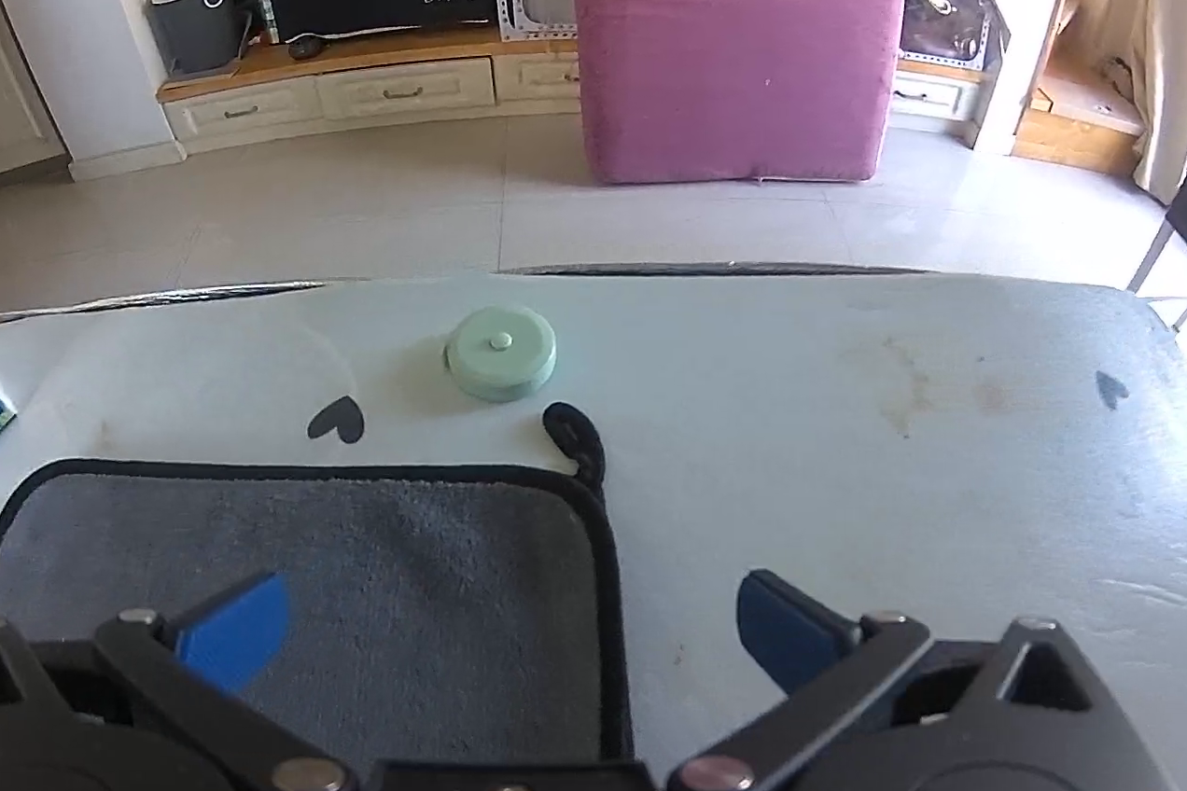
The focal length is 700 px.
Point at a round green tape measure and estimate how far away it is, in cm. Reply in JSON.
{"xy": [499, 365], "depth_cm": 31.2}
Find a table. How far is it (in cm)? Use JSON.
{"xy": [924, 467], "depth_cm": 27.4}
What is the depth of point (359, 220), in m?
1.589
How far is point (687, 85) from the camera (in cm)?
139.6
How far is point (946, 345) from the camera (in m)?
0.314
